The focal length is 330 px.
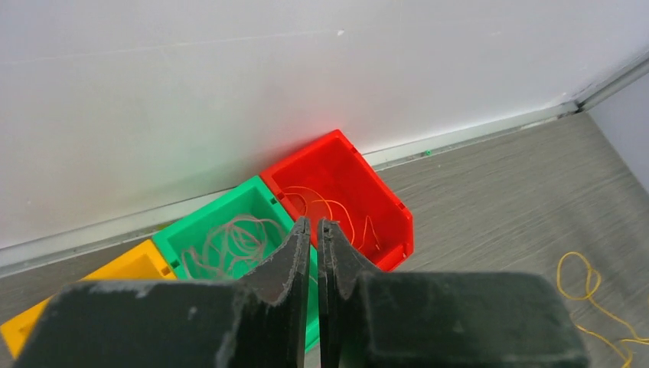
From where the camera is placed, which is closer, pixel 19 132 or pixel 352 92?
pixel 19 132

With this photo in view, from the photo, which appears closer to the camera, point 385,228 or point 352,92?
point 352,92

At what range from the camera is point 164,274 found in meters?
0.303

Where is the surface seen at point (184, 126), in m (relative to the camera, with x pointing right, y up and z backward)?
(-0.122, 0.050, -0.288)

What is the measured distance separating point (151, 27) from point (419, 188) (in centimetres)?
41.1

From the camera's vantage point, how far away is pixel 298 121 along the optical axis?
1.171 ft

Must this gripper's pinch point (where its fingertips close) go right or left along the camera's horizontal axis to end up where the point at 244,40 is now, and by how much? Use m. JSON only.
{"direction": "left", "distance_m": 0.052}

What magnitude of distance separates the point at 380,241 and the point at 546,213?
32.7 centimetres

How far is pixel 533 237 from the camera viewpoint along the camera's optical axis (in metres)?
0.527

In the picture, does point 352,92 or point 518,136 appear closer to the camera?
point 352,92

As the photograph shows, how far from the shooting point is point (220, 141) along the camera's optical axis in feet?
1.087

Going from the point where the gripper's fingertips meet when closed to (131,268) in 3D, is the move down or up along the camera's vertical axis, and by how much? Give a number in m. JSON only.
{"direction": "down", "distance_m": 0.058}

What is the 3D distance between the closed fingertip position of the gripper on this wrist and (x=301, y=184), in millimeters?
283

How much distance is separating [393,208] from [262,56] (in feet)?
0.769

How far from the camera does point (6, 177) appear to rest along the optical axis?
25.6 centimetres

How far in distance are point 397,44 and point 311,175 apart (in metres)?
0.194

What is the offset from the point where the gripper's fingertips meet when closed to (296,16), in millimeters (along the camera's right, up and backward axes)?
(-16, 135, -78)

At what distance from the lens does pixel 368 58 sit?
30.5 cm

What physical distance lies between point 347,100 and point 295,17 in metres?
0.139

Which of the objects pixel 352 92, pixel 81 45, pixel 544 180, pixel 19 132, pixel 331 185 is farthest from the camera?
pixel 544 180

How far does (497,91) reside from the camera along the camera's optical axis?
0.510 meters

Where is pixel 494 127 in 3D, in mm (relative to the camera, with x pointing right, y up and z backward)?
(319, 107, -616)

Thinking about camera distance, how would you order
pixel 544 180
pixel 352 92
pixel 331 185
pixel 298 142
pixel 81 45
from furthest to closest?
pixel 544 180
pixel 331 185
pixel 298 142
pixel 352 92
pixel 81 45

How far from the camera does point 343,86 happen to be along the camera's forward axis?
12.93 inches

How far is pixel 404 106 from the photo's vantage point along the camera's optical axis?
427 mm

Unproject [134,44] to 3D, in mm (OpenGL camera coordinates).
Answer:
(-115, 84, -198)

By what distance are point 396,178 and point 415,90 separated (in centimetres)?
14.8
